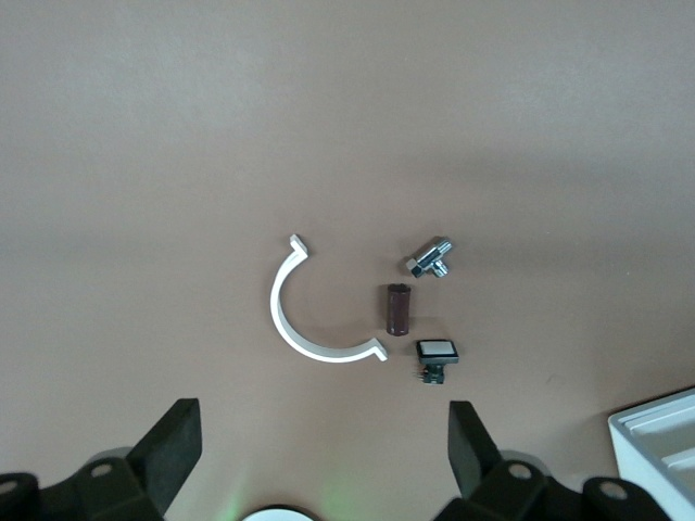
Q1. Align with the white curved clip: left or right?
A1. left

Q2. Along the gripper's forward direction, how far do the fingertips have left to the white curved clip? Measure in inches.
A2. 15

